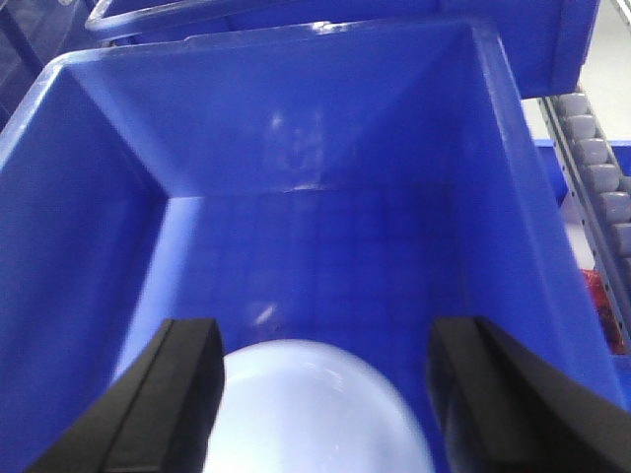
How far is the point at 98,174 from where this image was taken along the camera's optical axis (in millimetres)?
437

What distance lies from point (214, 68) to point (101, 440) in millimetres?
365

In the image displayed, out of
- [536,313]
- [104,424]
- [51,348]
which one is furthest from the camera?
[51,348]

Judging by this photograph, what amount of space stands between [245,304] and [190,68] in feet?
0.68

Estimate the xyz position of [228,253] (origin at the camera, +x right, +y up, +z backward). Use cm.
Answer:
(-8.5, -3.3, -47.8)

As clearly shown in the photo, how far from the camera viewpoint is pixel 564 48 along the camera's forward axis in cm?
45.5

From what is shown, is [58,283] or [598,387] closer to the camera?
[598,387]

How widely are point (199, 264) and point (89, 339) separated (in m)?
0.12

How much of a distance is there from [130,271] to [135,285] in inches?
0.61

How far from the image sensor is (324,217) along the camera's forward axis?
48.7 cm

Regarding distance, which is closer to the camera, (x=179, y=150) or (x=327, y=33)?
(x=327, y=33)

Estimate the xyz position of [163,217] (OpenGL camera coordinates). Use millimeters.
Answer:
(-161, 3, -519)

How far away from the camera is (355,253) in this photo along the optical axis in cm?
45.5

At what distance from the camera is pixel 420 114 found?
419 mm

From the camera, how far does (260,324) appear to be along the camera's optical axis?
1.382ft

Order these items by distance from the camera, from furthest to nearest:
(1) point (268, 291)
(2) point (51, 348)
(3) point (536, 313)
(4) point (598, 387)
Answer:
(1) point (268, 291)
(2) point (51, 348)
(3) point (536, 313)
(4) point (598, 387)

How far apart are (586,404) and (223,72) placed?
0.38m

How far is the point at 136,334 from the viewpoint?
1.417 ft

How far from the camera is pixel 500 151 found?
0.951 feet

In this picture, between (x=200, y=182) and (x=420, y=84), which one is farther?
(x=200, y=182)

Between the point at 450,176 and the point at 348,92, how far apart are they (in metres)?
0.14

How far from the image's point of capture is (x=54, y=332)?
37.2cm

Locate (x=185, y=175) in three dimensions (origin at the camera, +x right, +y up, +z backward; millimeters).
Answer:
(-132, 45, -500)
